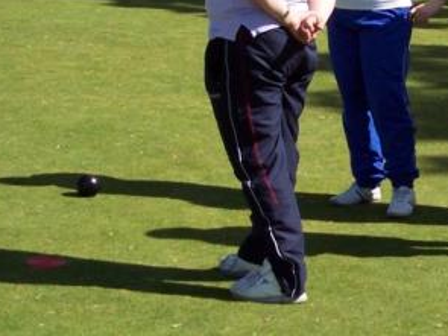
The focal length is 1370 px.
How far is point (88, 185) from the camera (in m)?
6.898
